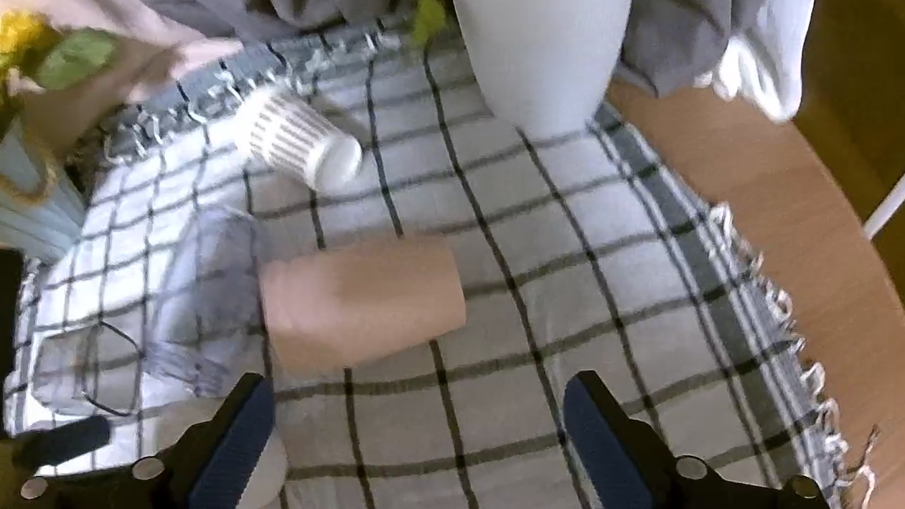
Question: If the robot turns its camera a little to the right, does the white frosted cup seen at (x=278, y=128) move toward the middle of the view?
Answer: no

Question: In a horizontally flipped, selfie-style version of this photo, is the white frosted cup on the left or right?
Answer: right

